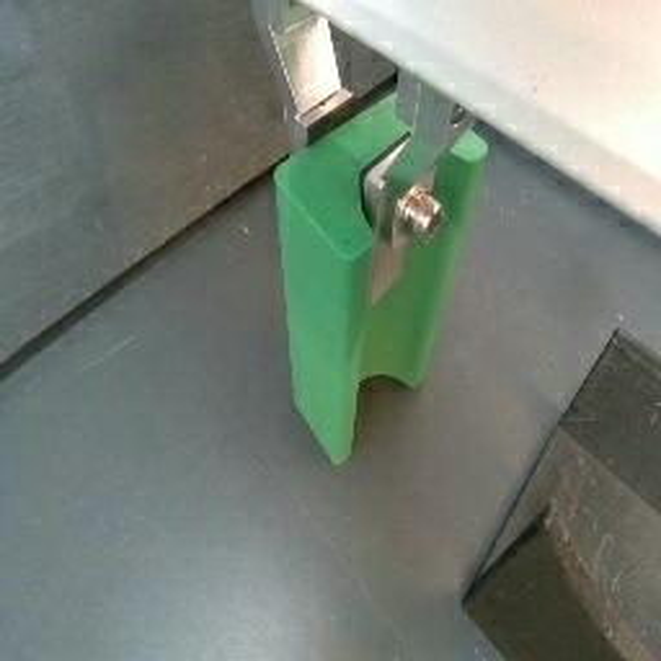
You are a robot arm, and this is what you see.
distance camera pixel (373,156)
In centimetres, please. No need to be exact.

13cm.

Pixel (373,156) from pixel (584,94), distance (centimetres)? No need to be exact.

8cm.

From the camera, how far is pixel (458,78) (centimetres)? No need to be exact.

7cm.

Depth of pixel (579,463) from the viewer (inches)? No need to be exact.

7in.

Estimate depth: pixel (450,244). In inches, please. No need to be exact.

6in.

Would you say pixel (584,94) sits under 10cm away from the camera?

Yep.

